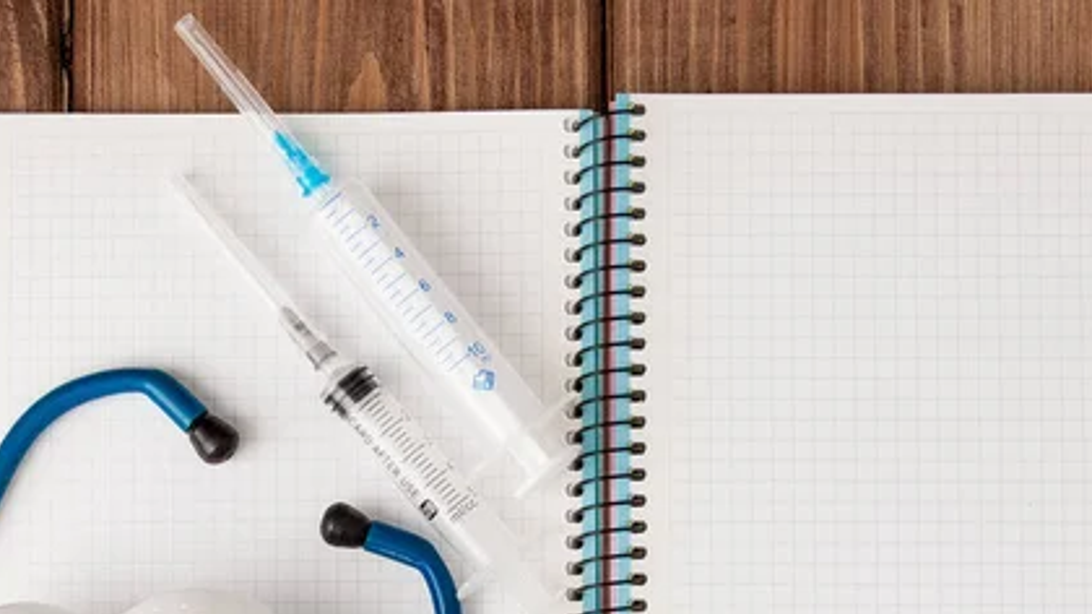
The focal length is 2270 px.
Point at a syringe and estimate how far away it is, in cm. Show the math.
Location: (404, 292)
Endpoints: (180, 22), (560, 469)
Apparent span = sqrt((560 - 180)**2 + (469 - 22)**2) = 587 px
Actual span ~ 14.2 cm
Distance = focal length * actual span / apparent span = 2270 * 14.2 / 587 = 54.9 cm
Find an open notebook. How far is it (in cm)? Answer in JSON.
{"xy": [708, 511], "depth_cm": 55.4}
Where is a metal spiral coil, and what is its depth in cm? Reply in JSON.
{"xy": [604, 534], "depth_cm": 55.3}
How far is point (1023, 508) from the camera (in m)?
0.554
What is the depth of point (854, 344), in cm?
55.6
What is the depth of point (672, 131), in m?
0.556
